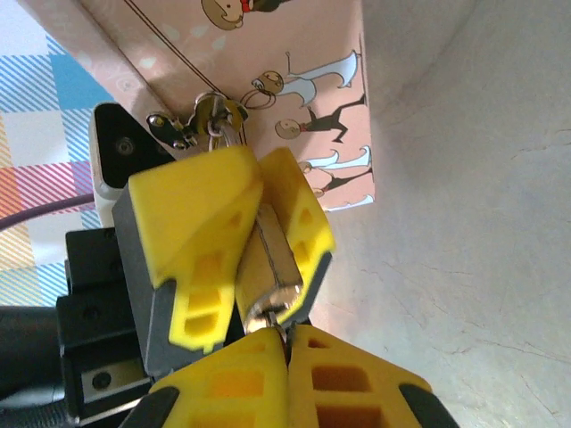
depth to the slim key at (281, 331):
8.6 cm
3D dist the small brass padlock at (268, 268) to the slim key at (281, 331):
1.6 cm
the small brass padlock at (268, 268) z distance from camera:
9.0 cm
the point at (385, 251) depth:
25.6 cm
the point at (285, 180) depth (from camera):
9.7 cm
